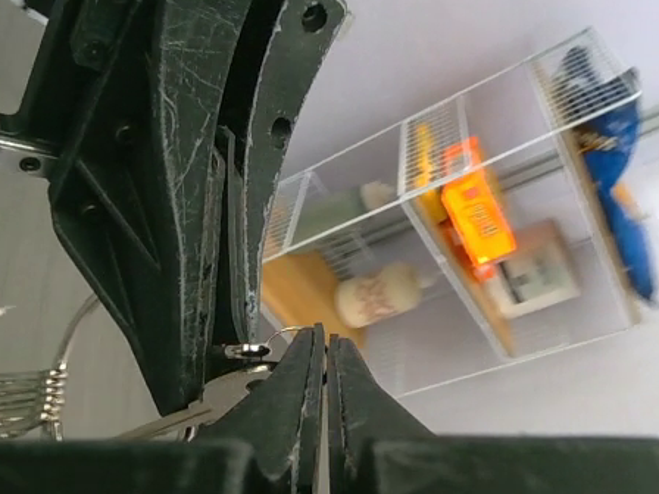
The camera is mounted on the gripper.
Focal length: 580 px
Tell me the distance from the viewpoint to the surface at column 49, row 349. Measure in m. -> around 0.460 m
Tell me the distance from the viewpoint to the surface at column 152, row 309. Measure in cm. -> around 15.8 cm
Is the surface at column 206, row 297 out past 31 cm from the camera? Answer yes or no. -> no
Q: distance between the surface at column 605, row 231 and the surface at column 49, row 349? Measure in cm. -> around 56.2 cm
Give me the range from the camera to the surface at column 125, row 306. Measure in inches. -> around 6.6 in
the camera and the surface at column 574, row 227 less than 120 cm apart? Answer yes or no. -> yes
